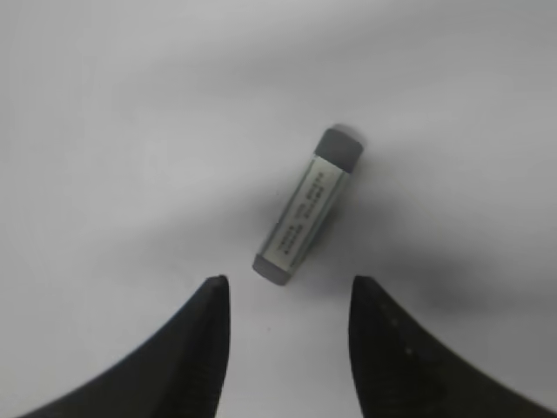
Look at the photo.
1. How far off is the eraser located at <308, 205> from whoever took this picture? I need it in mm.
About 152 millimeters from the camera.
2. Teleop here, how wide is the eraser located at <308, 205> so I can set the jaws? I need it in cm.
It measures about 1.5 centimeters.
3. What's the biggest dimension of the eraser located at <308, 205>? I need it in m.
Maybe 0.063 meters.
